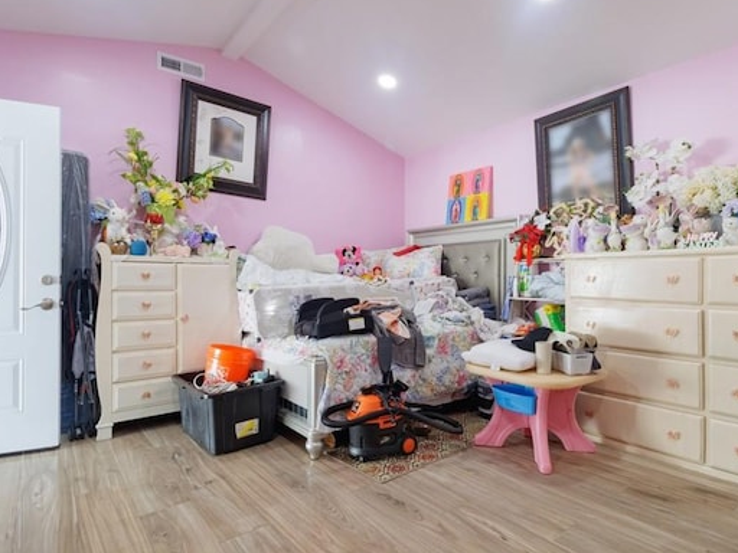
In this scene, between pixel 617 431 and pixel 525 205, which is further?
pixel 525 205

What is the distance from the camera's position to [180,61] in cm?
333

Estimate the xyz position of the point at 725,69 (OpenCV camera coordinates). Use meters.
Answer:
(2.04, -1.18, 2.40)

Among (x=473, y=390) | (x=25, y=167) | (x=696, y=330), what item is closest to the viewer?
(x=696, y=330)

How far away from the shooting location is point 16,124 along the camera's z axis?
2.37 metres

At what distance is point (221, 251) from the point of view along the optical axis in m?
3.10

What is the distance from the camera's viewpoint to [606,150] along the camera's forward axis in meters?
2.91

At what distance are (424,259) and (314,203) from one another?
114 centimetres

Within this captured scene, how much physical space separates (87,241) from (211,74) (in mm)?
1622

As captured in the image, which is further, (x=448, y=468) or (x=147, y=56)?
(x=147, y=56)

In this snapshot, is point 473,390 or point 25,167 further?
point 473,390

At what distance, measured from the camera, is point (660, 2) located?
2261mm

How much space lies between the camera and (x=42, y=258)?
242 centimetres

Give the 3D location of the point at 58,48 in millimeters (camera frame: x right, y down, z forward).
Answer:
(-1997, -1471, 2904)

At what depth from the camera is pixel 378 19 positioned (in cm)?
288

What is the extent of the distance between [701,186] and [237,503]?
2737 millimetres

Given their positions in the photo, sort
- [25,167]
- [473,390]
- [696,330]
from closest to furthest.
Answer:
[696,330], [25,167], [473,390]

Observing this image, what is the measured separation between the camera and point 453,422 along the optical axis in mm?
2415

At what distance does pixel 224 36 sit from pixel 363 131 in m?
1.50

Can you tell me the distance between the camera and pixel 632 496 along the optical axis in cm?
177

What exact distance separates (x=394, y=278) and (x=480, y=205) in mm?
1010

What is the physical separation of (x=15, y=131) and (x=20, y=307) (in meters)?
0.93

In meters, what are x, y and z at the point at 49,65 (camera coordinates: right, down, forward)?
(-2.03, -1.35, 2.87)
